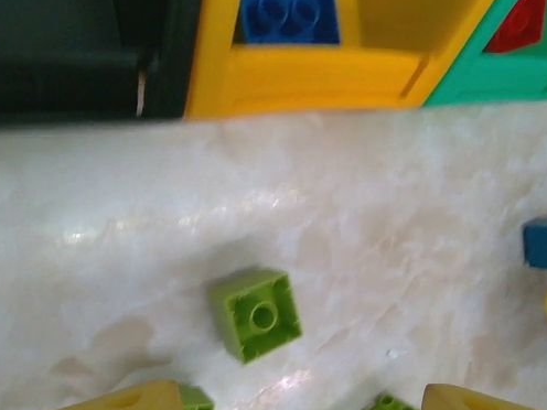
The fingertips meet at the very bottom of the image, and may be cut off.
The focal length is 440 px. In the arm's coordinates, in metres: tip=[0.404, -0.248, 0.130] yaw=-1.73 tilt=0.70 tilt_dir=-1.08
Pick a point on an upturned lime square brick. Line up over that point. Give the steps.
Upturned lime square brick: at (258, 312)
Spot straight below the gripper: (158, 313)
Offset right in the image ≈ 0.041 m
Offset up in the image ≈ -0.001 m
Image right, in the arm's axes = (cos(yaw), sin(yaw)) = (cos(-1.73), sin(-1.73)) = (-0.159, -0.987)
Image up, in the arm's axes = (-sin(yaw), cos(yaw)) = (0.987, -0.159)
Move = offset right * image right + offset up * image up = 0.041 * (-0.159, -0.987) + (-0.001) * (0.987, -0.159) = (-0.008, -0.040) m
Goal = tip + move = (0.404, -0.248) + (-0.008, -0.040) = (0.396, -0.288) m
Distance to move = sqrt((-0.008)^2 + (-0.040)^2) = 0.041 m
Lined up before moving (within 0.02 m)? 0.041 >= 0.02, so no
